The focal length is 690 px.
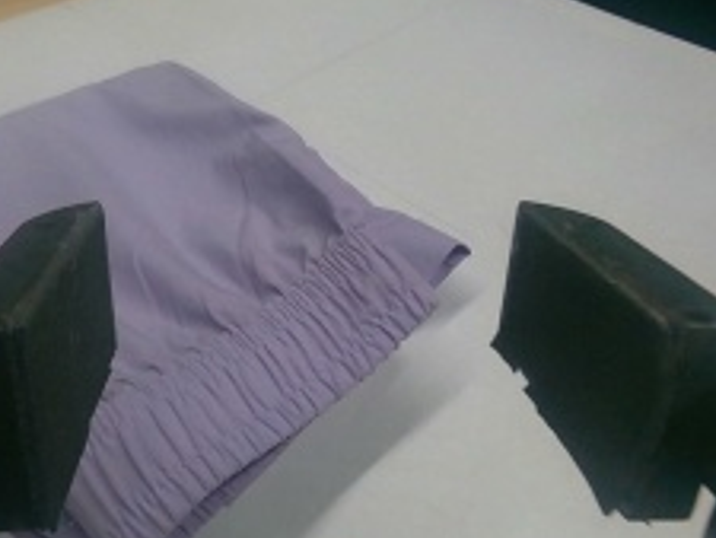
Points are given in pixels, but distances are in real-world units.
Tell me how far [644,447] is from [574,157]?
0.31m

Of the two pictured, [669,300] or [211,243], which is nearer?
[669,300]

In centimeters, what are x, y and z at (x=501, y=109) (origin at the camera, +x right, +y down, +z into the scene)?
(7.6, -8.6, 39.3)

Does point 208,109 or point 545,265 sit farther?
point 208,109

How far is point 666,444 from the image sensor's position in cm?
8.1

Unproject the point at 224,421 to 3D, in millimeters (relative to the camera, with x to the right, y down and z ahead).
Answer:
(-35, 40, 174)

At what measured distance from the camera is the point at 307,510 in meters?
0.20

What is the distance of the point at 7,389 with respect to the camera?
69mm

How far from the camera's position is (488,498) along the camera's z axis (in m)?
0.21

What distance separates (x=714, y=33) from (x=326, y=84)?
37.1cm

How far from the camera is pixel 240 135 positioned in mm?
274

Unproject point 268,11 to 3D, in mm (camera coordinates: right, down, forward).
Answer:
(-57, -162, 439)

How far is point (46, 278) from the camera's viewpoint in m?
0.08

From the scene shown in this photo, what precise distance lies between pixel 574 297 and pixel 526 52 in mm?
389

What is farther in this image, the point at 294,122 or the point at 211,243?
the point at 294,122

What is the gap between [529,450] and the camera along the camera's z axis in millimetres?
230

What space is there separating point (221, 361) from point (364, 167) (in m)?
0.16

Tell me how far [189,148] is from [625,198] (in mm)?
208

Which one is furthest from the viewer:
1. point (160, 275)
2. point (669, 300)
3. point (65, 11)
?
point (65, 11)

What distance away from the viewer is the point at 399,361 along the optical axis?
0.25 m

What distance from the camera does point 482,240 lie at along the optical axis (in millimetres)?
306

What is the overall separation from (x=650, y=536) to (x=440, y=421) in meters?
0.07

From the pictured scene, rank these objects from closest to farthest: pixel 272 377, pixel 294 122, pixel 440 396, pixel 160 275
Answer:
pixel 272 377, pixel 160 275, pixel 440 396, pixel 294 122
